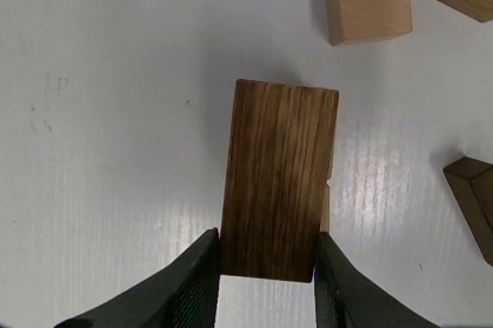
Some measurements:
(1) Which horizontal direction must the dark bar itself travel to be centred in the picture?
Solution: Left
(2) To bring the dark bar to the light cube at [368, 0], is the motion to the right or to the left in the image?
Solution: Left
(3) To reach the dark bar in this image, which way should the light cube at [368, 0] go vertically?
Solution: Down
